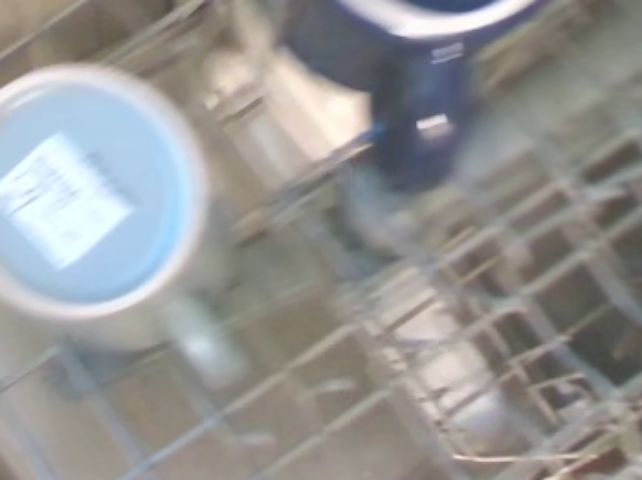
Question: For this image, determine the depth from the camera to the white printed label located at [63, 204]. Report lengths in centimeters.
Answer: From where the picture was taken, the white printed label located at [63, 204] is about 33.0 cm away.

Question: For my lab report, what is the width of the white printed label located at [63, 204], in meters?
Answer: In reality, the white printed label located at [63, 204] is 0.033 m wide.

